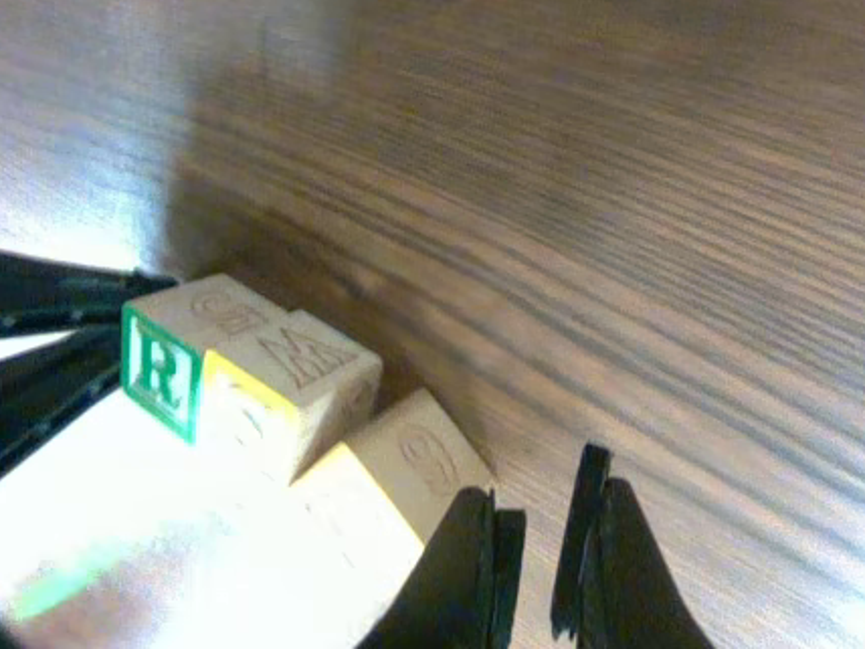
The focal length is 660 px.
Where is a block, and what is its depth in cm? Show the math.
Position in the image: (290, 377)
Edge pixels: (252, 463), (318, 320)
Apparent size = √((318 − 252)² + (463 − 320)²) = 157 px
Physical size ≈ 3.8 cm
Distance from the camera = focal length × physical size / apparent size = 660 × 3.8 / 157 = 16.0 cm
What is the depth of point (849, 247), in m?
0.107
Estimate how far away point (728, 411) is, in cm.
12.5
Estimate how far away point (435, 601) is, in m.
0.060
